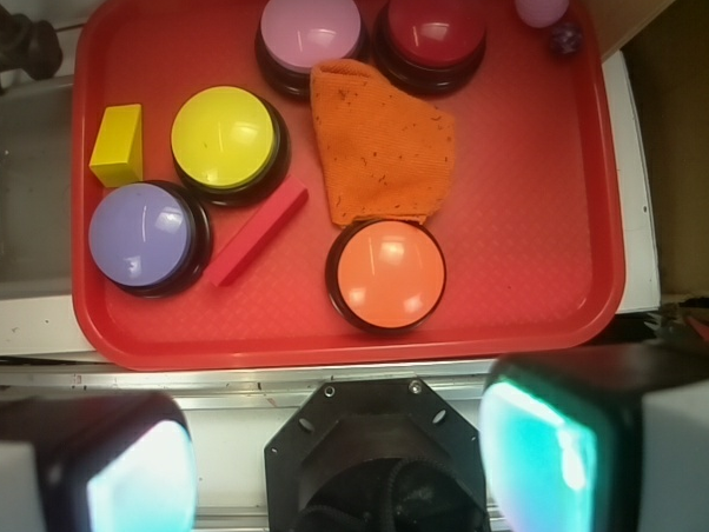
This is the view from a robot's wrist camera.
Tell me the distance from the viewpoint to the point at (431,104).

Maybe 30.3 cm.

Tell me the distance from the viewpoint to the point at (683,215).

Maybe 29.2 cm.

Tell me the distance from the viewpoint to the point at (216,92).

Maybe 25.4 cm.

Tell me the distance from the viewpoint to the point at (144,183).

Maybe 25.5 cm.

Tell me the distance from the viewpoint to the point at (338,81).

Maybe 25.0 cm.

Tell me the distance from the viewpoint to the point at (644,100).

Maybe 31.6 cm.

